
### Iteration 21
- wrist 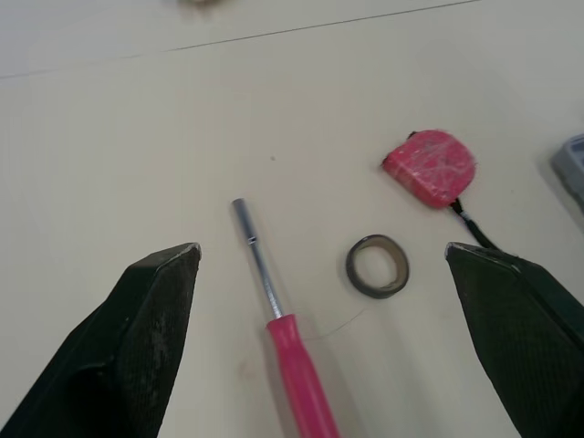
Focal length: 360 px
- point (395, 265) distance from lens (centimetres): 25.5
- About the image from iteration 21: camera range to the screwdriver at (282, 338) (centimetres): 21.3
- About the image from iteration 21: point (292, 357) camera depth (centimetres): 20.9

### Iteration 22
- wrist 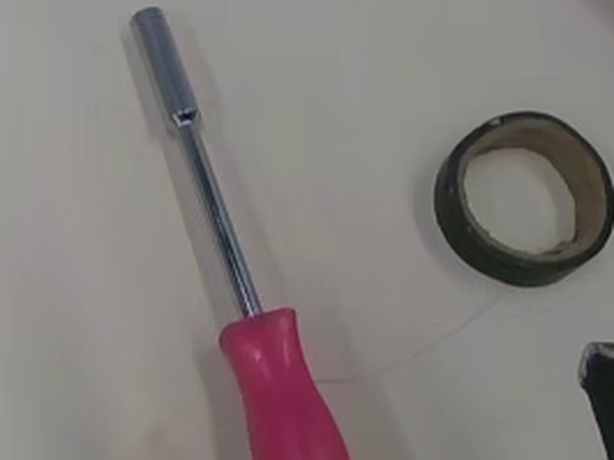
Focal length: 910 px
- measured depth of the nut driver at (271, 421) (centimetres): 19.9
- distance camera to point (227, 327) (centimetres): 20.9
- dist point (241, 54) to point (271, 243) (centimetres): 5.4

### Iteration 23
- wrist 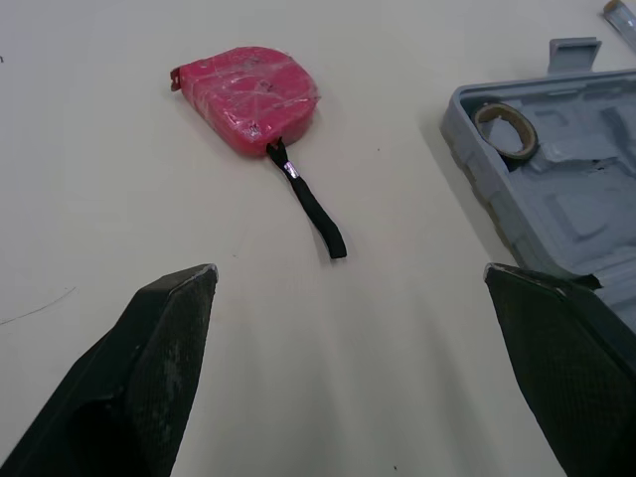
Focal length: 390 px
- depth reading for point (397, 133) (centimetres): 22.6
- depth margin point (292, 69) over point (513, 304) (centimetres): 11.8

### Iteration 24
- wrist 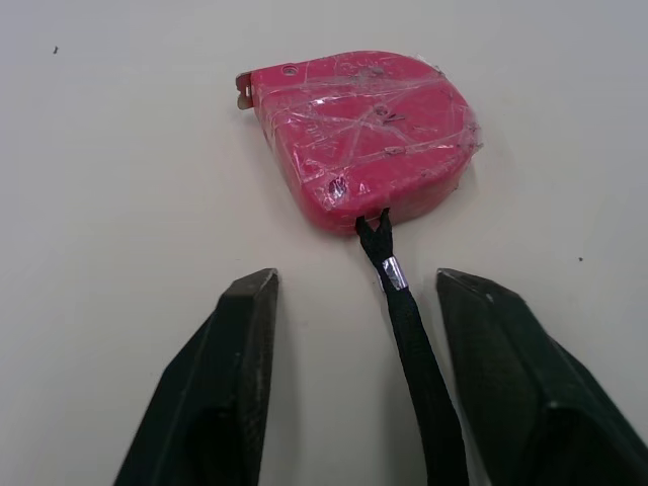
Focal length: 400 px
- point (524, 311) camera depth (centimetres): 7.6
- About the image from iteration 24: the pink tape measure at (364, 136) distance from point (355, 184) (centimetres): 1.5
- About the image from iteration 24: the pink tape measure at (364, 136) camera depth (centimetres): 10.4
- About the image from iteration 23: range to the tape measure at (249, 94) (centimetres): 19.0
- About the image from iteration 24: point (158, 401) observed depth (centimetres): 6.4
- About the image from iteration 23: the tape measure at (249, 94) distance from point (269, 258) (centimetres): 8.2
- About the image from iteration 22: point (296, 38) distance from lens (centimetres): 25.1
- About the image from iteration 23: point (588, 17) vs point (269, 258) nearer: point (269, 258)
